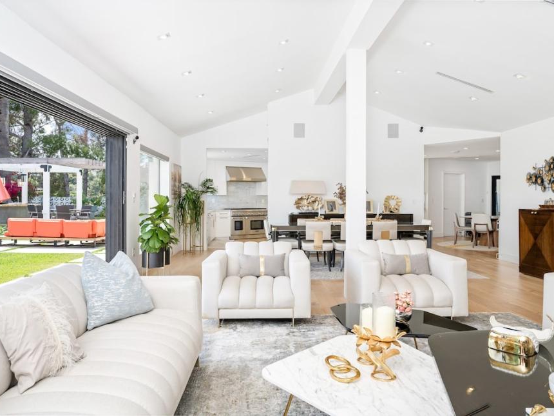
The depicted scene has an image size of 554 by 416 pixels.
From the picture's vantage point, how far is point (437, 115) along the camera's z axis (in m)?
7.42

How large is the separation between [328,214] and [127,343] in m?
6.09

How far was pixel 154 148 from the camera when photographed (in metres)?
6.34

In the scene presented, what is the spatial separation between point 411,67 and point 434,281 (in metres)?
3.62

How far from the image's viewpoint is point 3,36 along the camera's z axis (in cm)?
253

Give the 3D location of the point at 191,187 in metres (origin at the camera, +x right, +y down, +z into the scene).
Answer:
(-1.99, -0.48, 8.36)

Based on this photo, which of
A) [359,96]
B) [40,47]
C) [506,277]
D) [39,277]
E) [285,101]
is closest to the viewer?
[39,277]

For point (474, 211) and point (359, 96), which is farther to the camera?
point (474, 211)

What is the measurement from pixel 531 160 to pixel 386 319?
639cm

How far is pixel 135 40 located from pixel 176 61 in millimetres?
803

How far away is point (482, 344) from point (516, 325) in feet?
6.40

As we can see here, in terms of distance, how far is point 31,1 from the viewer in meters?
2.55

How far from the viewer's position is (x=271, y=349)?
281 centimetres

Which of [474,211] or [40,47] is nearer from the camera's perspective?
[40,47]

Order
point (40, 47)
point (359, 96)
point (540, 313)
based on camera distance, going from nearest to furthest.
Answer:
point (40, 47), point (540, 313), point (359, 96)

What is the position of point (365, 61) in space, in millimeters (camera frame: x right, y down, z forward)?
(1114, -1842, 4577)

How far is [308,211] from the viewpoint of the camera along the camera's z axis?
7865 mm

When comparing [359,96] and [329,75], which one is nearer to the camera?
[359,96]

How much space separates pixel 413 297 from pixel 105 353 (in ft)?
8.63

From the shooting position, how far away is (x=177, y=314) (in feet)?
7.62

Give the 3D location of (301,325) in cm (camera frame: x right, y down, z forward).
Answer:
(22, 109, 336)

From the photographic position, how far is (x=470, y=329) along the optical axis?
239 centimetres

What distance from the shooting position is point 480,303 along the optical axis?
4127mm
